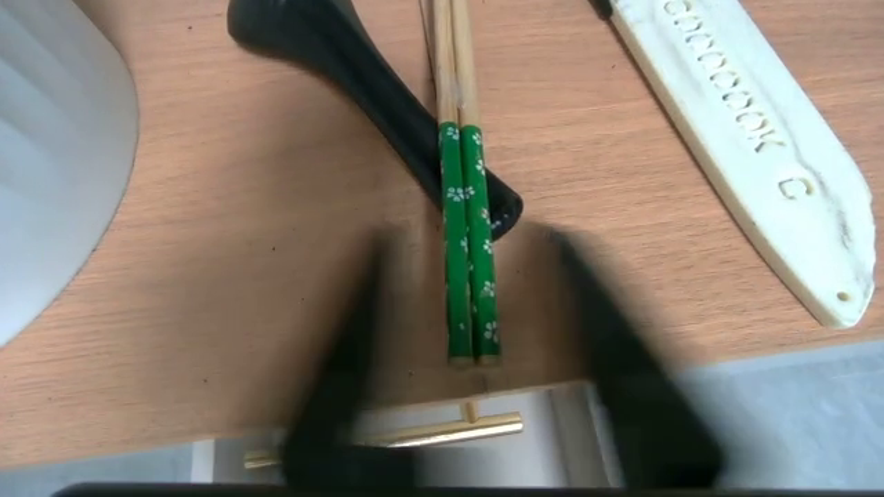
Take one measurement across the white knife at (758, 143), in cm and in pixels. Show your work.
Physical size ≈ 4.4 cm
Endpoints: (708, 179), (812, 106)
Apparent size = √((812 − 708)² + (179 − 106)²) = 127 px
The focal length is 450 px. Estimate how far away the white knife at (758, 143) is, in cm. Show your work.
Depth = focal length × physical size ÷ apparent size = 450 × 4.4 ÷ 127 = 15.6 cm
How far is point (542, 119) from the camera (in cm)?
17.8
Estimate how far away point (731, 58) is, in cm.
16.7
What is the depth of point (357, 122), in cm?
17.7
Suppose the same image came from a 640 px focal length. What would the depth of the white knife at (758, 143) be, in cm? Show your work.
Depth = focal length × physical size ÷ apparent size = 640 × 4.4 ÷ 127 = 22.2 cm
